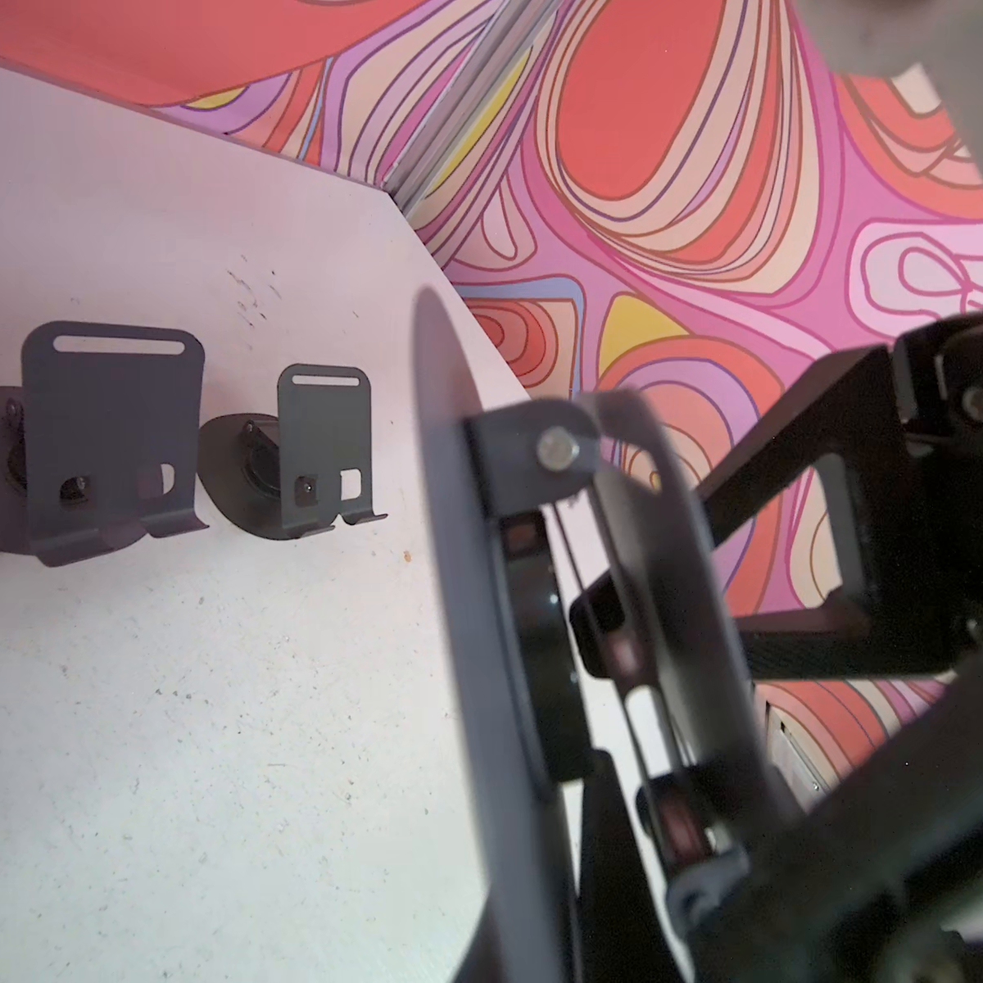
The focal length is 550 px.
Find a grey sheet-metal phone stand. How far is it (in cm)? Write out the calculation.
Pixel: (316, 421)
Endpoints: (279, 378), (296, 537)
Apparent size = √((296 - 279)² + (537 - 378)²) = 160 px
Actual size ≈ 7.7 cm
Depth = focal length × actual size / apparent size = 550 × 7.7 / 160 = 26.5 cm
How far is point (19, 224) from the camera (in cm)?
29.8
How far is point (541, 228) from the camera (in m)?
0.671
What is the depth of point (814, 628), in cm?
12.1
